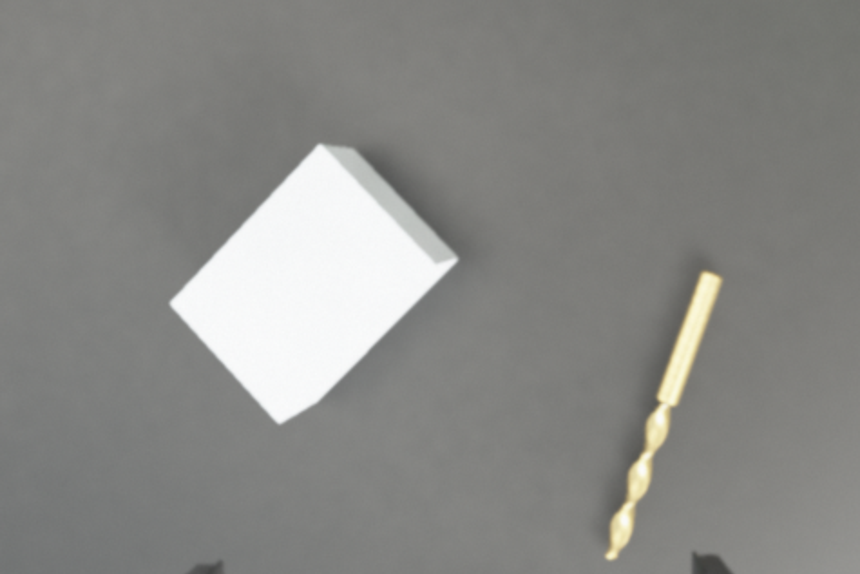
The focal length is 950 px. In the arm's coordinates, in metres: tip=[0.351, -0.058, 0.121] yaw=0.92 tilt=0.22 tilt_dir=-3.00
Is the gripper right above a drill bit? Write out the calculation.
Drill bit: pixel (667, 399)
Where the gripper would land: (549, 408)
Gap right in the image ≈ 0.028 m
Gap up in the image ≈ 0.003 m
Image right, in the arm's axes = (cos(yaw), sin(yaw)) = (cos(0.92), sin(0.92)) = (0.606, 0.796)
Image up, in the arm's axes = (-sin(yaw), cos(yaw)) = (-0.796, 0.606)
Move = gap right · image right + gap up · image up = 0.028 · (0.606, 0.796) + 0.003 · (-0.796, 0.606) = (0.015, 0.024) m
Goal = tip + move = (0.351, -0.058) + (0.015, 0.024) = (0.366, -0.034) m
Distance to move = √(0.015² + 0.024²) = 0.028 m
Lined up (within 0.02 m)? 0.028 ≥ 0.02, so no
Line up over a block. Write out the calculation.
Block: pixel (312, 279)
Where the gripper would land: (549, 408)
Gap right in the image ≈ -0.050 m
Gap up in the image ≈ 0.033 m
Image right, in the arm's axes = (cos(yaw), sin(yaw)) = (cos(0.92), sin(0.92)) = (0.606, 0.796)
Image up, in the arm's axes = (-sin(yaw), cos(yaw)) = (-0.796, 0.606)
Move = gap right · image right + gap up · image up = -0.050 · (0.606, 0.796) + 0.033 · (-0.796, 0.606) = (-0.057, -0.020) m
Goal = tip + move = (0.351, -0.058) + (-0.057, -0.020) = (0.294, -0.078) m
Distance to move = √((-0.057)² + (-0.020)²) = 0.060 m
Lined up already (within 0.02 m)? 0.060 ≥ 0.02, so no
